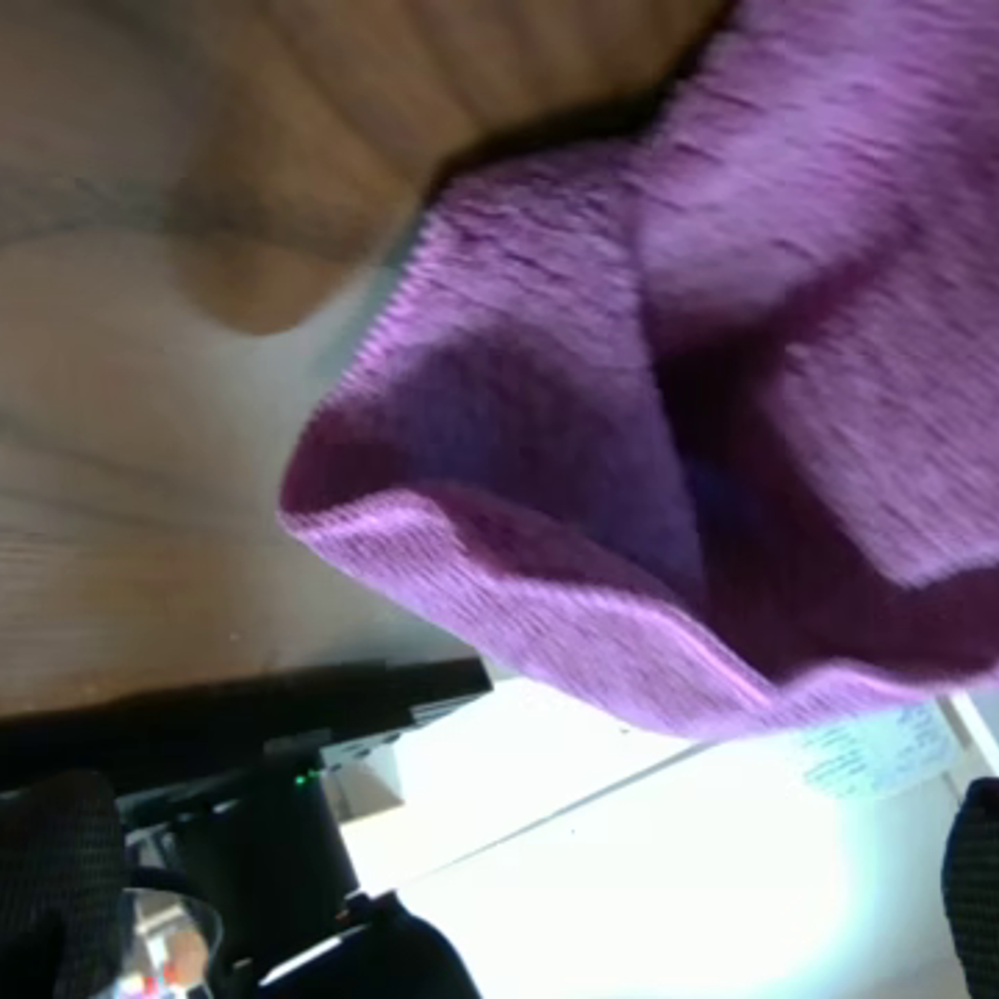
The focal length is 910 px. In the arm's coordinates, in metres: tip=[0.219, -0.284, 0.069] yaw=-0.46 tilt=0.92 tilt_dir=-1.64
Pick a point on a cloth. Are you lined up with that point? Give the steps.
Cloth: at (847, 378)
Where the gripper would land, going straight down: (240, 213)
Error right in the image ≈ 0.075 m
Error up in the image ≈ -0.029 m
Image right, in the arm's axes = (cos(yaw), sin(yaw)) = (cos(-0.46), sin(-0.46)) = (0.896, -0.444)
Image up, in the arm's axes = (-sin(yaw), cos(yaw)) = (0.444, 0.896)
Move = error right × image right + error up × image up = 0.075 × (0.896, -0.444) + (-0.029) × (0.444, 0.896) = (0.054, -0.059) m
Goal = tip + move = (0.219, -0.284) + (0.054, -0.059) = (0.273, -0.343) m
Distance to move = √(0.054² + (-0.059)²) = 0.080 m
Lined up (within 0.02 m)? 0.080 ≥ 0.02, so no
